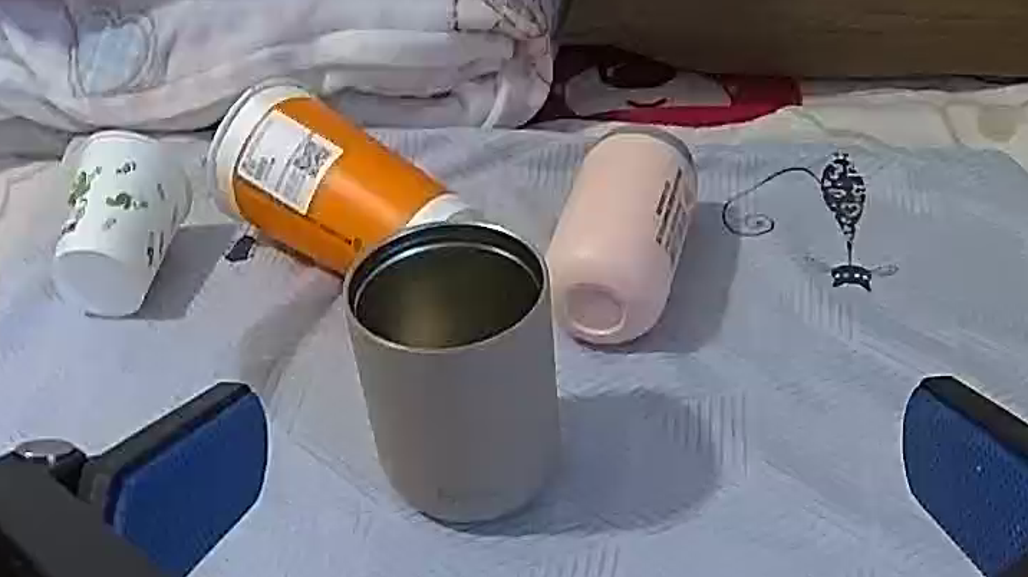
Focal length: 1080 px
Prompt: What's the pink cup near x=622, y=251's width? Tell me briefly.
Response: Close to 59 mm.

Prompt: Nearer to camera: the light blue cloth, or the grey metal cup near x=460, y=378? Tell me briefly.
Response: The grey metal cup, by the look of it.

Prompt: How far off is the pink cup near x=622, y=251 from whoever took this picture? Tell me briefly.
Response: Close to 480 mm.

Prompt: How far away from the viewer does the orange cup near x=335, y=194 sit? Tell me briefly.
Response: The orange cup near x=335, y=194 sits about 508 mm away.

